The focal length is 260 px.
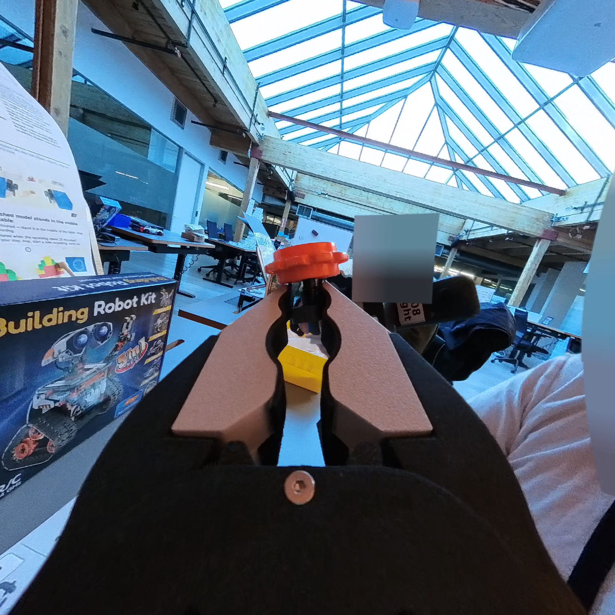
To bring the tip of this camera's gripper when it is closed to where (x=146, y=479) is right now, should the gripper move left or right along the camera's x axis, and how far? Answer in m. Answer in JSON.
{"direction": "left", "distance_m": 0.034}

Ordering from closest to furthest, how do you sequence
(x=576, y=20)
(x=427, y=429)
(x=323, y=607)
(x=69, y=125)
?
(x=323, y=607), (x=427, y=429), (x=576, y=20), (x=69, y=125)

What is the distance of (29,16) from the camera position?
281.8 centimetres

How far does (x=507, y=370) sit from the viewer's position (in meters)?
4.52

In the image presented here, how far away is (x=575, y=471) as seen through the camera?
266mm

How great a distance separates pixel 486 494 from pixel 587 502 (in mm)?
339

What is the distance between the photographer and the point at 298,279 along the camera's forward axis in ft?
0.39

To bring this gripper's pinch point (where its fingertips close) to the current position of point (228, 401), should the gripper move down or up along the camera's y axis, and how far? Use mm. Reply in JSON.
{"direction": "down", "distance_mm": 40}

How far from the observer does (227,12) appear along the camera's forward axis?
406.3cm

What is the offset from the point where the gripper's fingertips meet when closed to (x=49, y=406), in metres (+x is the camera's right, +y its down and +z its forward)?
(-0.289, 0.125, 0.137)

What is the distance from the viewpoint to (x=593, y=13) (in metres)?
1.33

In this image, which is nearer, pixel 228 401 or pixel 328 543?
pixel 328 543

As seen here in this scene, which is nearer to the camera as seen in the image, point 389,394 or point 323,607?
point 323,607

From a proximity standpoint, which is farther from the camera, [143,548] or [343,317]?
[343,317]

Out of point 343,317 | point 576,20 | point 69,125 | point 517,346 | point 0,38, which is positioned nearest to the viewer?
point 343,317

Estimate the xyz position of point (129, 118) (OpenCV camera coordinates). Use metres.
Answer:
(-3.046, -3.238, 4.417)

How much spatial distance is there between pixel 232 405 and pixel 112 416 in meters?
0.46

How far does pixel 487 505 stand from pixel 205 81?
6699 millimetres

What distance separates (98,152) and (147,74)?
5.481 feet

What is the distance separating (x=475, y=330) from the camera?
1093 millimetres

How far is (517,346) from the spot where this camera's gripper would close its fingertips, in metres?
6.04

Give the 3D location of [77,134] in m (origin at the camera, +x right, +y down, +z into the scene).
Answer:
(-3.315, -2.489, 3.717)

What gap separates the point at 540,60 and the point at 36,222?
271.8cm

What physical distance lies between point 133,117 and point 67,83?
9.154ft

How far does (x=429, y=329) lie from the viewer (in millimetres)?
422

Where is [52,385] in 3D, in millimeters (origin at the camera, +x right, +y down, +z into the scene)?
(-282, 86, 286)

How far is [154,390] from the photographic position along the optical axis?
7.5 cm
